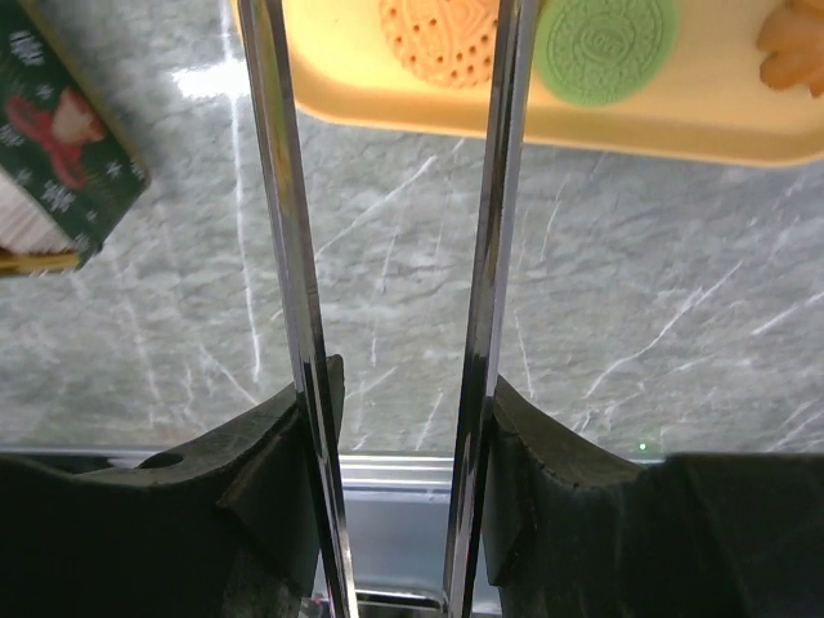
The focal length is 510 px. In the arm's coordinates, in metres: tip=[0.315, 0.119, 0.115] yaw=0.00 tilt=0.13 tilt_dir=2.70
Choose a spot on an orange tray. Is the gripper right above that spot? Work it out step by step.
Orange tray: pixel (708, 108)
Going straight down, the gripper lands at: (439, 178)
Error right in the picture ≈ 0.096 m
Error up in the picture ≈ 0.037 m
Picture right, in the arm's axes = (cos(yaw), sin(yaw)) = (cos(0.00), sin(0.00)) = (1.000, 0.000)
Picture up, in the arm's axes = (-sin(yaw), cos(yaw)) = (0.000, 1.000)
Move = error right × picture right + error up × picture up = 0.096 × (1.000, 0.000) + 0.037 × (0.000, 1.000) = (0.096, 0.037) m
Target = tip + move = (0.315, 0.119) + (0.096, 0.037) = (0.411, 0.156) m
Length of the move = √(0.096² + 0.037²) = 0.103 m
Lined up (within 0.02 m)? 0.103 ≥ 0.02, so no
